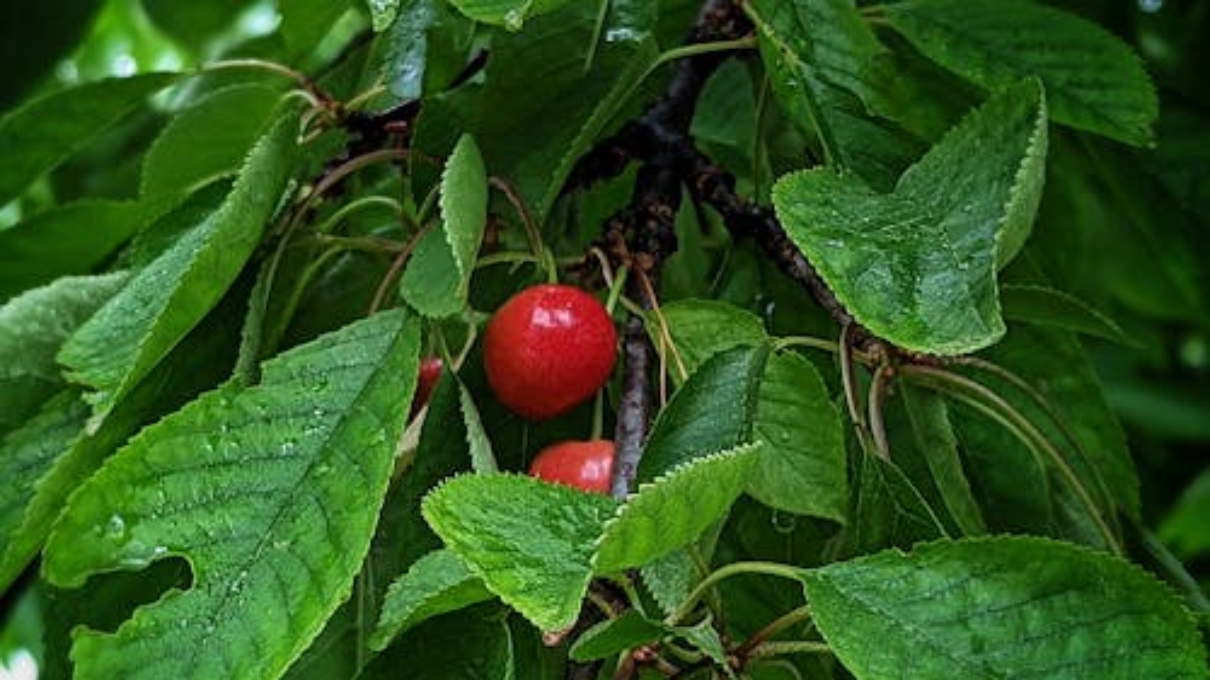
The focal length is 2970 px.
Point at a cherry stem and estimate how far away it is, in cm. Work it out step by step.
Location: (1015, 429)
Edge pixels: (906, 364), (1121, 548)
Size in the image = √((1121 - 906)² + (548 - 364)²) = 283 px
Actual size ≈ 4.5 cm
Depth = focal length · actual size / size in the image = 2970 · 4.5 / 283 = 47.2 cm
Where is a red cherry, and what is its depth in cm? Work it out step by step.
Location: (548, 349)
Edge pixels: (499, 398), (596, 301)
Size in the image = √((596 - 499)² + (398 - 301)²) = 137 px
Actual size ≈ 2.0 cm
Depth = focal length · actual size / size in the image = 2970 · 2.0 / 137 = 43.4 cm
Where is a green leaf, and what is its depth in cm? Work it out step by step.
Location: (180, 279)
Edge pixels: (88, 398), (296, 117)
Size in the image = √((296 - 88)² + (398 - 117)²) = 350 px
Actual size ≈ 5.0 cm
Depth = focal length · actual size / size in the image = 2970 · 5.0 / 350 = 42.4 cm
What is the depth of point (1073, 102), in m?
0.48
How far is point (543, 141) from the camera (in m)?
0.46
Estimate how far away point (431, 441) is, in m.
0.43
